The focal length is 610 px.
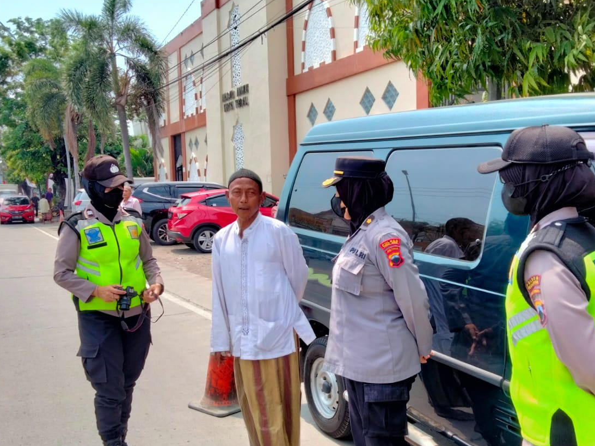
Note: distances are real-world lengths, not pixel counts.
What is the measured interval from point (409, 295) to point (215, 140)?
21207 millimetres

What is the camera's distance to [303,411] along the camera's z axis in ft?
15.6

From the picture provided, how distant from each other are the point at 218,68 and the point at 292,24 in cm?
518

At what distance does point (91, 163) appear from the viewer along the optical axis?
348 cm

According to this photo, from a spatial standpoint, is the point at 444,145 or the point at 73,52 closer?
the point at 444,145

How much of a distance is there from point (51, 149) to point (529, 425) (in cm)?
3699

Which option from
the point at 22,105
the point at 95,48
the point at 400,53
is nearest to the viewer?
the point at 400,53

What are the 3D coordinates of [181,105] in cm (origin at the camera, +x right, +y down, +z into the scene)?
(-550, -557, 2921)

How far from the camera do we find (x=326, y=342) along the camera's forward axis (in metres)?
4.08

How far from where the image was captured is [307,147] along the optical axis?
447 centimetres

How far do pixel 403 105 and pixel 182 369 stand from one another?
922 cm

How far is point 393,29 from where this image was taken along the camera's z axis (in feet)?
20.5

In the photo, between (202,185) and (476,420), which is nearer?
(476,420)

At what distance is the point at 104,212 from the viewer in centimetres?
352

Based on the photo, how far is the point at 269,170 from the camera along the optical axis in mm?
19072

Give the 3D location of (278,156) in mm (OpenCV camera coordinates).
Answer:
(-572, -2059, 18964)

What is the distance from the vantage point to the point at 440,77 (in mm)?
6081

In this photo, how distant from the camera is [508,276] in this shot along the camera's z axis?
8.82ft

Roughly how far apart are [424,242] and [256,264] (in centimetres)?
93

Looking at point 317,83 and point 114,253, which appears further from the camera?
point 317,83

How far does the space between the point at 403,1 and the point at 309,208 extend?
2781mm

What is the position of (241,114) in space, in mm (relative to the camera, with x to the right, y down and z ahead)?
(-1919, -3717, 21070)

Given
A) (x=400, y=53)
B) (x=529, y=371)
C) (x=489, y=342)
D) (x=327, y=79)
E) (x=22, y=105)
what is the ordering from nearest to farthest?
(x=529, y=371) → (x=489, y=342) → (x=400, y=53) → (x=327, y=79) → (x=22, y=105)
